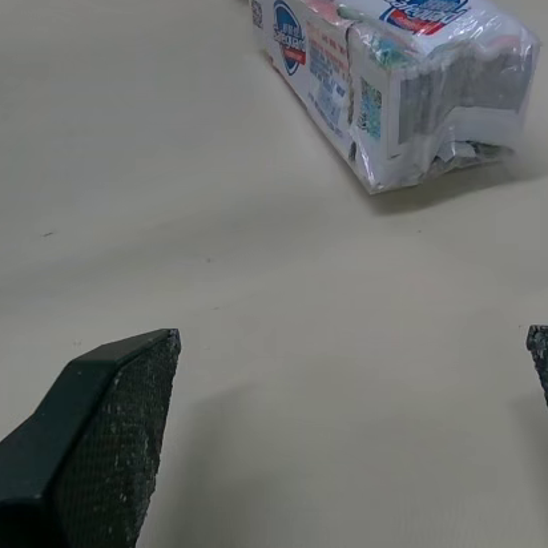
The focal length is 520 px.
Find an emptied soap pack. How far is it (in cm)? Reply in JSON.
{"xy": [414, 81], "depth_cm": 14.4}
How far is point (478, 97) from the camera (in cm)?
15.6
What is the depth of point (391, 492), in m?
0.106
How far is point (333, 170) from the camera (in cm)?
18.9
